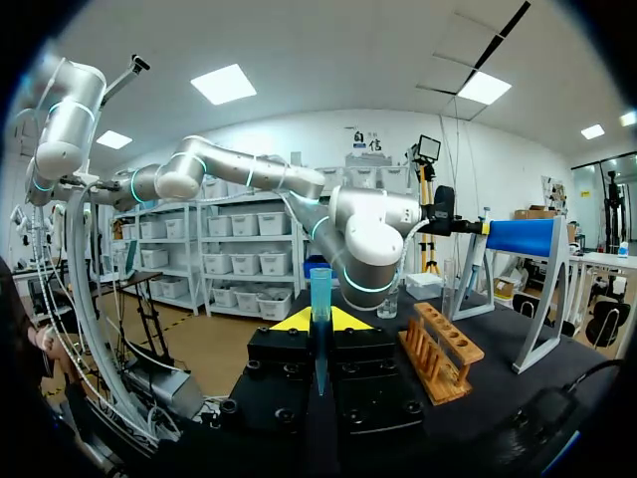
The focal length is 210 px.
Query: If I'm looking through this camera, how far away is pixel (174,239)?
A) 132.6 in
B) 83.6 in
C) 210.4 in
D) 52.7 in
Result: B) 83.6 in
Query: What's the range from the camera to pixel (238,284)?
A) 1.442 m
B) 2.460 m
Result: B) 2.460 m
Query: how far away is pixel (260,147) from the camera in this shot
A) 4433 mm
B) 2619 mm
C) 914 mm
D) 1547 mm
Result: B) 2619 mm
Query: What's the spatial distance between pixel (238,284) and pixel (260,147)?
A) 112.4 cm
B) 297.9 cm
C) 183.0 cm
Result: C) 183.0 cm
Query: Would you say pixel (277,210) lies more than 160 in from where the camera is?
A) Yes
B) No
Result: B) No
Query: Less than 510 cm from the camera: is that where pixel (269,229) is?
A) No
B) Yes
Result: B) Yes
